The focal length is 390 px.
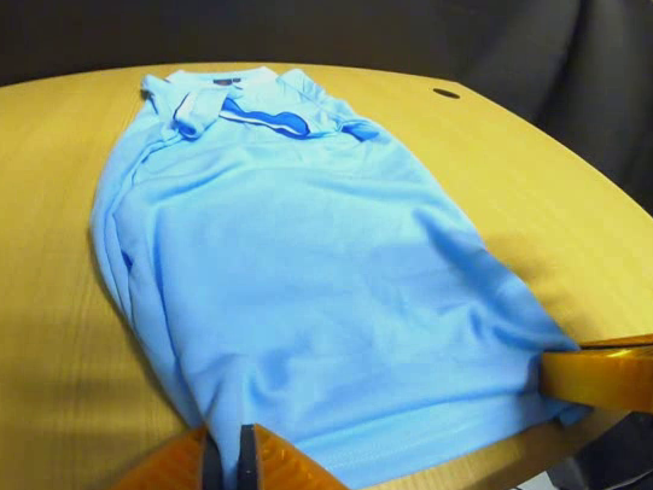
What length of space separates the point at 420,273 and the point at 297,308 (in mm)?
83

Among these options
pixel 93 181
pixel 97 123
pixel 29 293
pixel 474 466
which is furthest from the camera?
pixel 97 123

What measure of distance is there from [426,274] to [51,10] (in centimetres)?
66.5

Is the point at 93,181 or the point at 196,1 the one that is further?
the point at 196,1

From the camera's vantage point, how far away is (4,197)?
0.720ft

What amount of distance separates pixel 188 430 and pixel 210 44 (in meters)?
0.661

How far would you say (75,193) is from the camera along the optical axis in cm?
23.7

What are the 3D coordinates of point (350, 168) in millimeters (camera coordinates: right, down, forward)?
(21, -71, 312)

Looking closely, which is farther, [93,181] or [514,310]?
[93,181]

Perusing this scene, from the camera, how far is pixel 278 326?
17.6cm

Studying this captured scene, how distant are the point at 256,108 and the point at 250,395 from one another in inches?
13.28

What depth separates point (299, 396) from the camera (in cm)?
14.7

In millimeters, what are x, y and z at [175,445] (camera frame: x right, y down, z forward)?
(-48, 78, 107)

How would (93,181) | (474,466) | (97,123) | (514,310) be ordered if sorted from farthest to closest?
1. (97,123)
2. (93,181)
3. (514,310)
4. (474,466)

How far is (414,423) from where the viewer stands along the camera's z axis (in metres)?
0.149

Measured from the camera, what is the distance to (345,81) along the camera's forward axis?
1.921 ft

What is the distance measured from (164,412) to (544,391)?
0.622ft

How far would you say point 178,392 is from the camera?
0.453 feet

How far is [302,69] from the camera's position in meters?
0.615

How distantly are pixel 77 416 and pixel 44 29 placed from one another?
2.161 ft

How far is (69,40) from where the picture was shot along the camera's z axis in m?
0.446

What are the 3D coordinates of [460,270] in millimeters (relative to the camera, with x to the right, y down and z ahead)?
(85, 17, 233)
